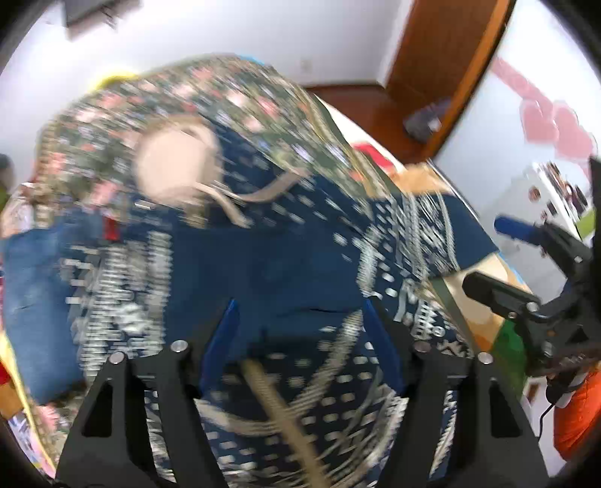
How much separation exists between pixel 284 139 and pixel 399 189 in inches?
8.04

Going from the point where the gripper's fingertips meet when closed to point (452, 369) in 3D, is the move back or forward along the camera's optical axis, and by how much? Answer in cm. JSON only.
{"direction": "back", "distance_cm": 7.0}

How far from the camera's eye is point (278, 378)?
18.4cm

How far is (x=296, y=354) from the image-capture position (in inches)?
7.86

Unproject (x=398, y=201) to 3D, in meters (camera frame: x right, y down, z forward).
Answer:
(0.151, -0.064, 0.335)

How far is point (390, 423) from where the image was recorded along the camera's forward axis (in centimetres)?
13.7

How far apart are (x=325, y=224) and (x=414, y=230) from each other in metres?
0.144

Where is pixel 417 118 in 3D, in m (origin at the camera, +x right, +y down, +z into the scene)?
(0.802, -0.853, 1.280)

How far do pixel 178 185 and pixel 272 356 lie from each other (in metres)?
0.200

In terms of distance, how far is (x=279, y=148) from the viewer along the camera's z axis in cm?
33.1

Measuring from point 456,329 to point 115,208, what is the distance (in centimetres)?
50.9

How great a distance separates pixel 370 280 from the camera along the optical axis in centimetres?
24.9

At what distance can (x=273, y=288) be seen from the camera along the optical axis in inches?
8.92

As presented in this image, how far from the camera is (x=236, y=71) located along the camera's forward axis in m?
0.447

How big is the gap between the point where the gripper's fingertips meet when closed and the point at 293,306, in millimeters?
100

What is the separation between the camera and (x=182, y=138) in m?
0.270

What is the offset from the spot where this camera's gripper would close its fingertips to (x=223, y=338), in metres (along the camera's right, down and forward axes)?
(-0.033, 0.006, -0.042)

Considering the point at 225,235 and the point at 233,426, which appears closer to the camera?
the point at 233,426

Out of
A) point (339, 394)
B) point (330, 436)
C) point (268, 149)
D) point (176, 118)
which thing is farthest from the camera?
point (176, 118)

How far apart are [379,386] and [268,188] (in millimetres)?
234

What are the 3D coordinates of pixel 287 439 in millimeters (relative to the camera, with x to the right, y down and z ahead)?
(-12, 168, 144)

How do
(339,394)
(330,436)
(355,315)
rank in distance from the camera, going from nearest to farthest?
(330,436), (339,394), (355,315)

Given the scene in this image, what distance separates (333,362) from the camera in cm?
19.1

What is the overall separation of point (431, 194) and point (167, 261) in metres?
0.391

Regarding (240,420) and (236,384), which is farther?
(236,384)

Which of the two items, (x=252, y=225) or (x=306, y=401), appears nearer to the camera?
(x=306, y=401)

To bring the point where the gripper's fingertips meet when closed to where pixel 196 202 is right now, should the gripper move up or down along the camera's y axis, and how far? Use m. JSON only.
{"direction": "up", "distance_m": 0.075}
